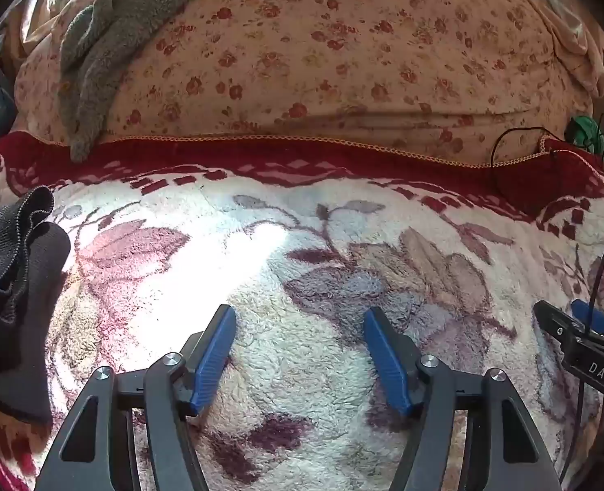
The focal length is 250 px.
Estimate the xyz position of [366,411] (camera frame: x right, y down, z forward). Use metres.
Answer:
(0.027, 0.069, 0.086)

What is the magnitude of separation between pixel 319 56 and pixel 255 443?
401mm

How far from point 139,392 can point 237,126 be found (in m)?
0.33

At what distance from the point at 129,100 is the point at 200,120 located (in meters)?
0.15

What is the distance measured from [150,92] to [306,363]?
1.366 ft

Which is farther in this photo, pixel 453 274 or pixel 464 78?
pixel 464 78

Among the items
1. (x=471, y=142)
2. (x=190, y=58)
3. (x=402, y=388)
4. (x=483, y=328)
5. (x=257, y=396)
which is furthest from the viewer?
(x=471, y=142)

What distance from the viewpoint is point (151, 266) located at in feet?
0.45

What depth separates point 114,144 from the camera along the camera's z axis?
0.974ft

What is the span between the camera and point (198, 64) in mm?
277

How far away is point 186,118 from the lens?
0.993ft

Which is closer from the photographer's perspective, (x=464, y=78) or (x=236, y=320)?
(x=236, y=320)

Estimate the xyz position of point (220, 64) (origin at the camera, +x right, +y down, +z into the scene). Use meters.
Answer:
(-0.115, -0.261, 0.278)

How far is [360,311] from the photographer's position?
12.3 cm

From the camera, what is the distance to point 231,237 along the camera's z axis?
0.16 m

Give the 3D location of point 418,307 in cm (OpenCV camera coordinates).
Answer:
(6.3, 3.3, 12.3)

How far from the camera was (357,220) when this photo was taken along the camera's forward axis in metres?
0.17

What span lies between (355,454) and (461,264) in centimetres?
14.0

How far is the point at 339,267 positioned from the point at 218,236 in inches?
3.22

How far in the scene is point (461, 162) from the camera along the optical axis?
0.32m

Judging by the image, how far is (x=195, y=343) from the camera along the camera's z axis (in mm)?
86

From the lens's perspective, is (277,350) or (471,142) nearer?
(277,350)

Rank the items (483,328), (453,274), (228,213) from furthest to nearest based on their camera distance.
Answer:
(228,213) > (453,274) > (483,328)
